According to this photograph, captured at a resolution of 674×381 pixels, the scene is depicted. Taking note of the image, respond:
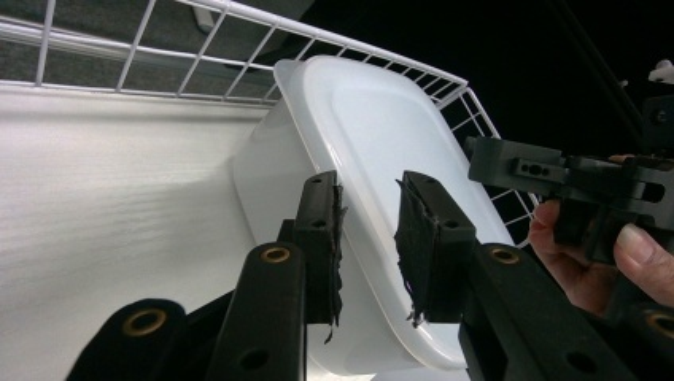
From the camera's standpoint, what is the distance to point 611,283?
8.47 inches

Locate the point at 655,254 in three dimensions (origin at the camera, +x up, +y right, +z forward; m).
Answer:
(-0.031, 0.153, 0.165)

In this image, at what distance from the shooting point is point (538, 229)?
21.3 centimetres

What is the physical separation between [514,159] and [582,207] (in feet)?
0.19

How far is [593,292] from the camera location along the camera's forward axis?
8.71 inches

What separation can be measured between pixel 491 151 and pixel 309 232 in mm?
130

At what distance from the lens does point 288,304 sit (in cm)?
5.8

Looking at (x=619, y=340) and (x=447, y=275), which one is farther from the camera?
(x=447, y=275)

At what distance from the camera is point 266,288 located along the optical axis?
0.06 m

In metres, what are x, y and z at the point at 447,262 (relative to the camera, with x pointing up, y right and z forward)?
(-0.016, 0.025, 0.077)

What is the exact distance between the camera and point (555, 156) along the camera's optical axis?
17.3 cm

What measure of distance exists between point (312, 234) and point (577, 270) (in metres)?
0.22

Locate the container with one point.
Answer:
(374, 159)

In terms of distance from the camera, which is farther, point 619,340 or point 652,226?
point 652,226

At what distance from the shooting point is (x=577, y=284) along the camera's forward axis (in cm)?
22.7

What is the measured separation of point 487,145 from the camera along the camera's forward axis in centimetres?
17.5

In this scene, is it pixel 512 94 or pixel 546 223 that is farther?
pixel 512 94

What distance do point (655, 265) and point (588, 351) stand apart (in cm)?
17.1
